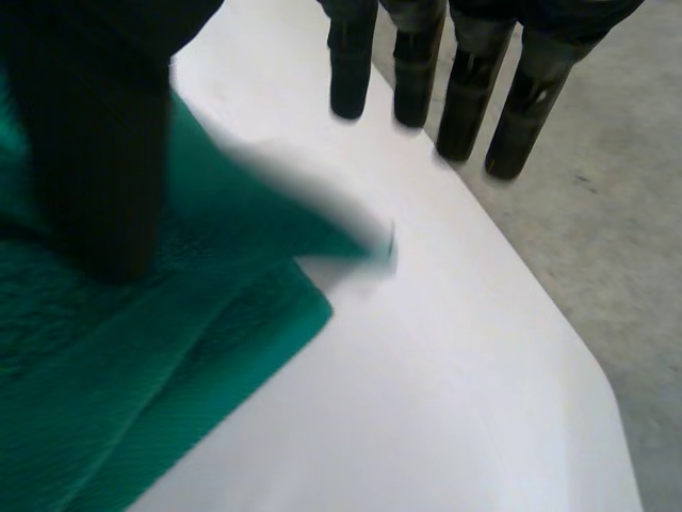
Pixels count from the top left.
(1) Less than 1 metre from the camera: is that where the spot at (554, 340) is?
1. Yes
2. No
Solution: 1
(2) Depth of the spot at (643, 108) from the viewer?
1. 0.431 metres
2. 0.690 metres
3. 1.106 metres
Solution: 1
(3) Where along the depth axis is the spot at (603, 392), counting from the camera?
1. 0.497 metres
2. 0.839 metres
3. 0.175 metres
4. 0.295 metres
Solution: 1
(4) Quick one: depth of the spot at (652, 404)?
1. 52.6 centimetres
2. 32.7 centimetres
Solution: 1
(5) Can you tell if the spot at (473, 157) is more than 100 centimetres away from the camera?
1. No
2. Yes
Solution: 1
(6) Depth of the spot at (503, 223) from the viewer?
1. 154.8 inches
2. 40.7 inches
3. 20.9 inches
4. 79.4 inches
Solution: 3
